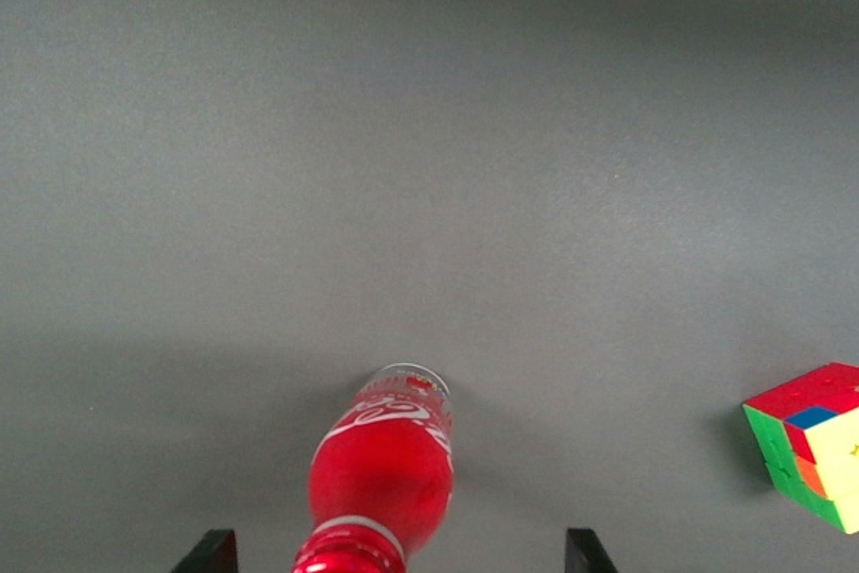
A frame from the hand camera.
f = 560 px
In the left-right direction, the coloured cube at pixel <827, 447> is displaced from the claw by 7.8 inches to the right.
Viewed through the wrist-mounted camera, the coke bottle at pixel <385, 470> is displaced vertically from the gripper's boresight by 0.5 inches up.
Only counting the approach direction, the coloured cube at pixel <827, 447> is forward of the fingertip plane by 4.2 inches.
